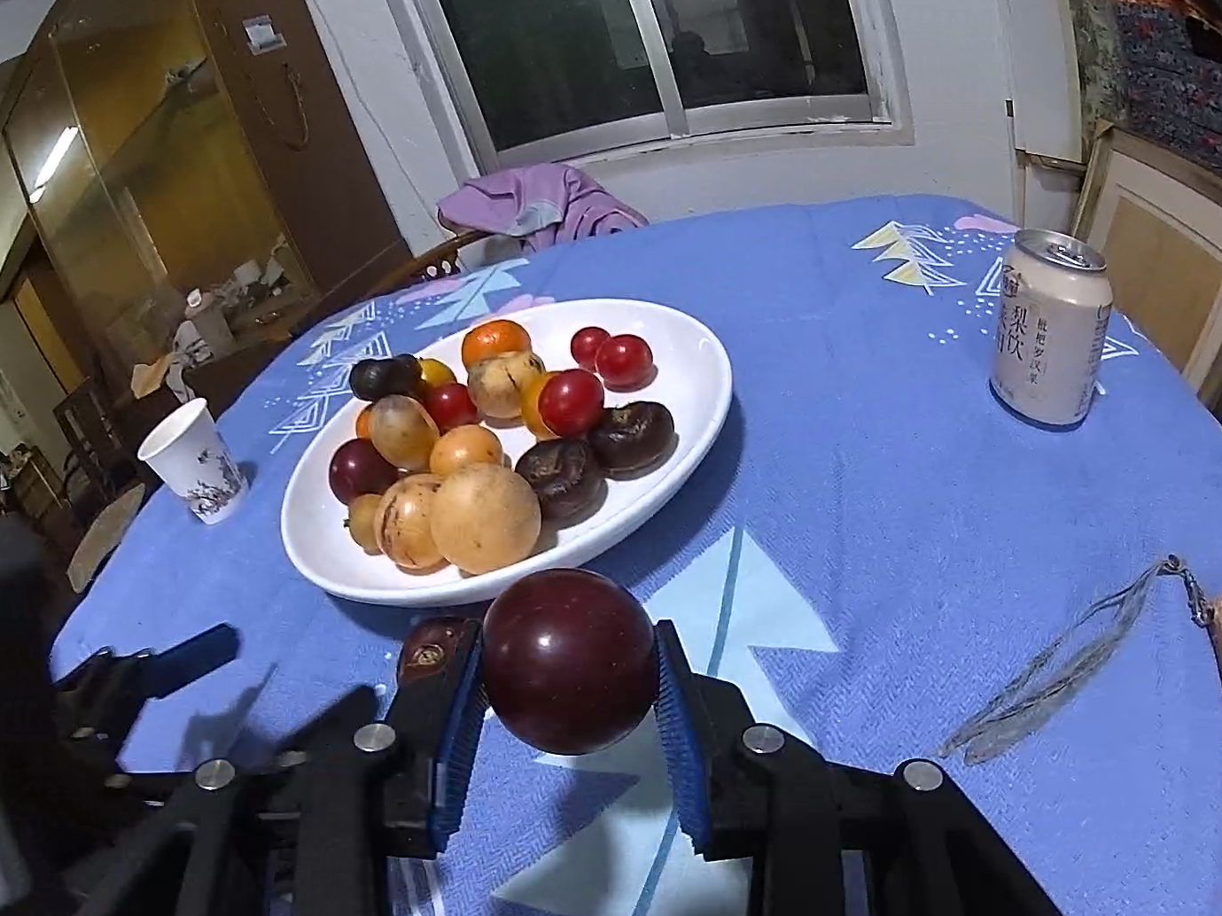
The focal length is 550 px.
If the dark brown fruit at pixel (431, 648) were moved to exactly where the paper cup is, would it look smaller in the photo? yes
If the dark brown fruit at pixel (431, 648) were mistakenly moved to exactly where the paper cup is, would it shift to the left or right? left
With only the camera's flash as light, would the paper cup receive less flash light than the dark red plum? yes
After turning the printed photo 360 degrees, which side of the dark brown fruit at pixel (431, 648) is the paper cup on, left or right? left
